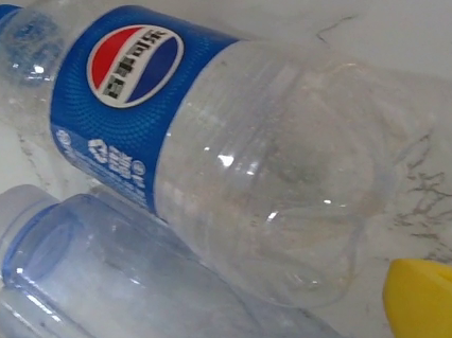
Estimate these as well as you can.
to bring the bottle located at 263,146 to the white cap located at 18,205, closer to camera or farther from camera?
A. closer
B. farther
B.
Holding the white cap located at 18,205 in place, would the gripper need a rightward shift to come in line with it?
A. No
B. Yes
A.
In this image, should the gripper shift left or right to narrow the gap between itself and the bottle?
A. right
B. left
A.
